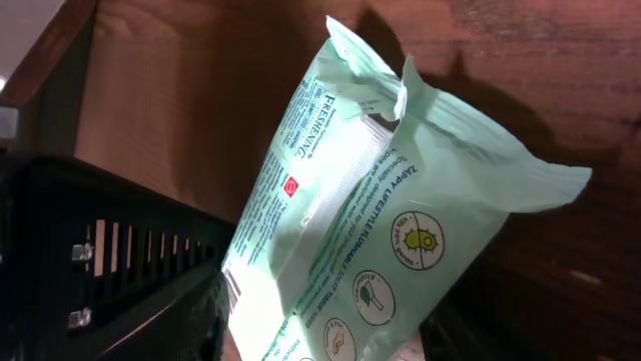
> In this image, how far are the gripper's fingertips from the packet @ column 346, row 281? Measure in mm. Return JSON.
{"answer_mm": 16}
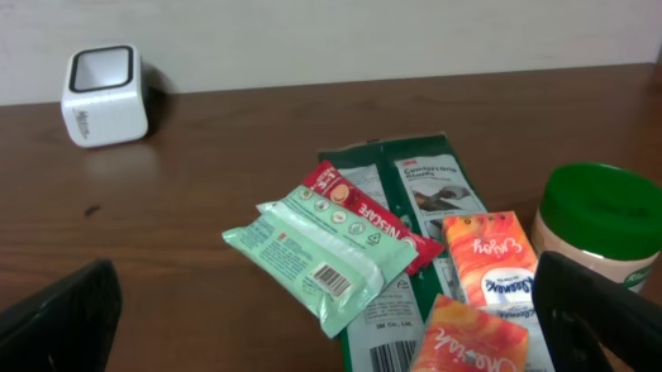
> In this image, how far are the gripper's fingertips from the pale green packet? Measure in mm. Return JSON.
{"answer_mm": 203}
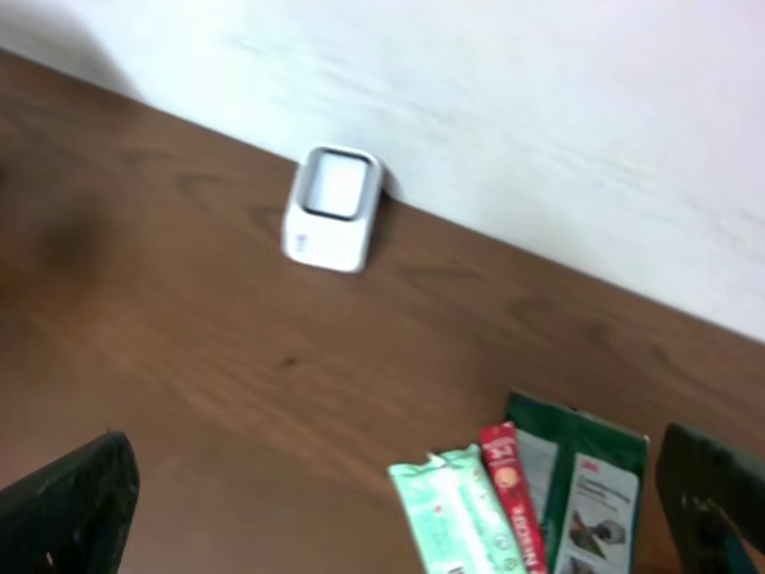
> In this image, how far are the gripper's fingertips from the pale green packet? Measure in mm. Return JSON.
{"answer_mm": 383}
